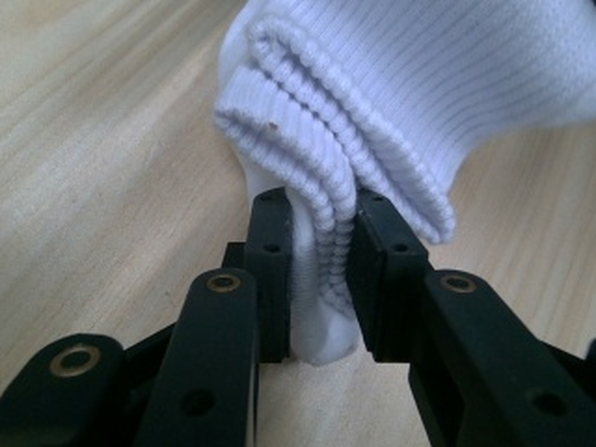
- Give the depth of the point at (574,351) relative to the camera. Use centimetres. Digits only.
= 14.0
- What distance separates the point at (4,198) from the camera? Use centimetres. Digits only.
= 10.1
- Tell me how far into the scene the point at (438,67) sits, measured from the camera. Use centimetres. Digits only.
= 9.0
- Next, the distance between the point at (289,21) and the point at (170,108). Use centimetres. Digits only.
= 4.9
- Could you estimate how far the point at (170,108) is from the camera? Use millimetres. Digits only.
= 121
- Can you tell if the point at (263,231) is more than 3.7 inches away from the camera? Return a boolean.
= false
